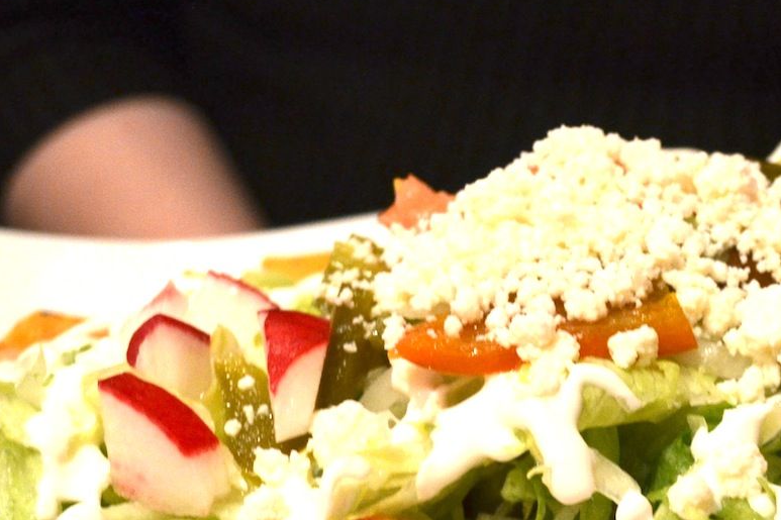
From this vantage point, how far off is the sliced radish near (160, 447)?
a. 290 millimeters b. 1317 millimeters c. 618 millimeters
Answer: a
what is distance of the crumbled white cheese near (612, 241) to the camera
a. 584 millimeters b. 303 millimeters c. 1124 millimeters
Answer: b
